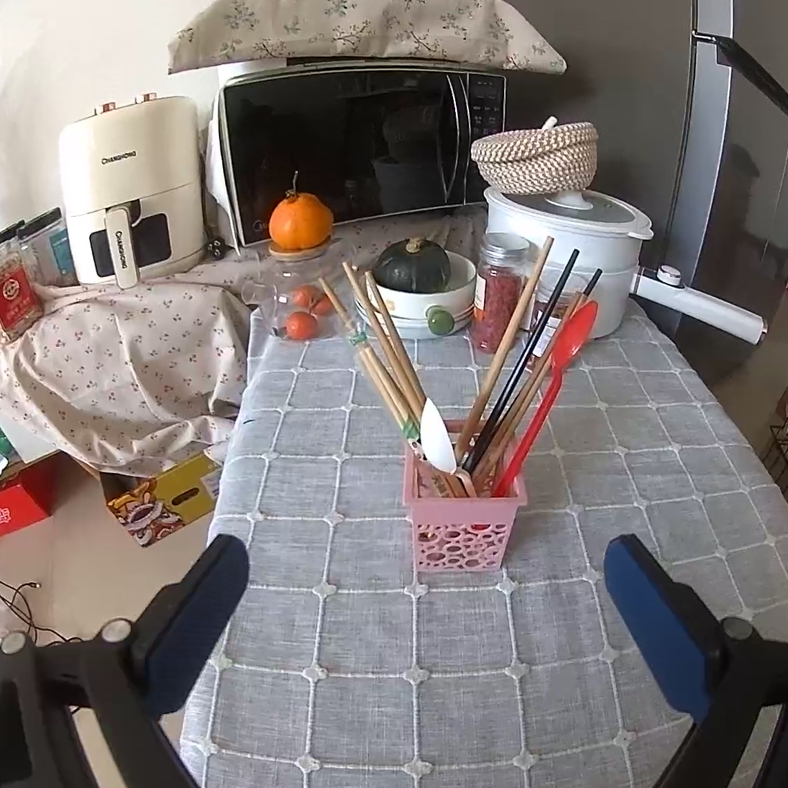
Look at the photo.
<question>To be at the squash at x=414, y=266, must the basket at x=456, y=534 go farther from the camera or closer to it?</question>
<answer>Farther.</answer>
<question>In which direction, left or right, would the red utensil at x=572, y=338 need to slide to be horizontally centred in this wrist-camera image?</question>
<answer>Left.</answer>
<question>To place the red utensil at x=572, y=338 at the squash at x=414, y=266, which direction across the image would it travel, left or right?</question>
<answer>Left.</answer>
